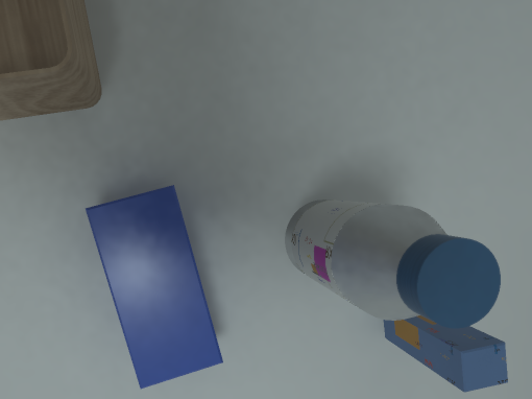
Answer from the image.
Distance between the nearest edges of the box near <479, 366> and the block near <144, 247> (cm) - 11 centimetres
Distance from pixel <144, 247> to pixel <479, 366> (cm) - 17 centimetres
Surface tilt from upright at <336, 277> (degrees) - 0°
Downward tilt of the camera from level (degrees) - 77°
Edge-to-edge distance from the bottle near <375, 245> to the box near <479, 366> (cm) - 4 centimetres
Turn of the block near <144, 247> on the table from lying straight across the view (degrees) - 75°
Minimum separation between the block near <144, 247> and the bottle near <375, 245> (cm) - 6 centimetres
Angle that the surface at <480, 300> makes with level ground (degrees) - 0°
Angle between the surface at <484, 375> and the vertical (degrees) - 90°
